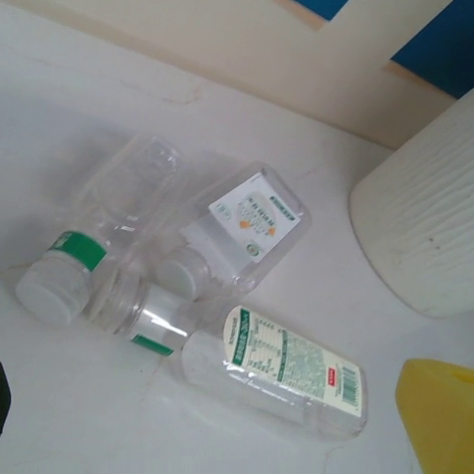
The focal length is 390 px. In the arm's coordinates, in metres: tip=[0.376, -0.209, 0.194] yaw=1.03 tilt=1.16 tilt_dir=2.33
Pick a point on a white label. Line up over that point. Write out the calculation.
White label: at (284, 358)
Where the gripper would land: (35, 459)
Gap right in the image ~ 0.131 m
Gap up in the image ~ 0.060 m
Image right, in the arm's axes = (cos(yaw), sin(yaw)) = (cos(1.03), sin(1.03)) = (0.515, 0.857)
Image up, in the arm's axes = (-sin(yaw), cos(yaw)) = (-0.857, 0.515)
Move = gap right * image right + gap up * image up = 0.131 * (0.515, 0.857) + 0.060 * (-0.857, 0.515) = (0.016, 0.143) m
Target = tip + move = (0.376, -0.209) + (0.016, 0.143) = (0.392, -0.066) m
Distance to move = sqrt(0.016**2 + 0.143**2) = 0.144 m
Lined up to begin with (within 0.02 m)? 0.144 >= 0.02, so no
